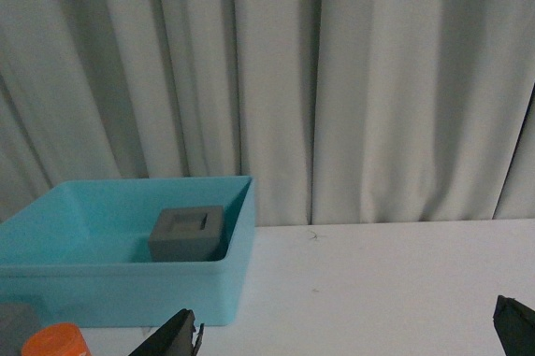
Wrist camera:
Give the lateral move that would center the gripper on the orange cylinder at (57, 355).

left by 22.5 cm

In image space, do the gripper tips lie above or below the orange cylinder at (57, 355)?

above

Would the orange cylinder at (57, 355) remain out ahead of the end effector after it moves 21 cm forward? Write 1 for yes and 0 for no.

0

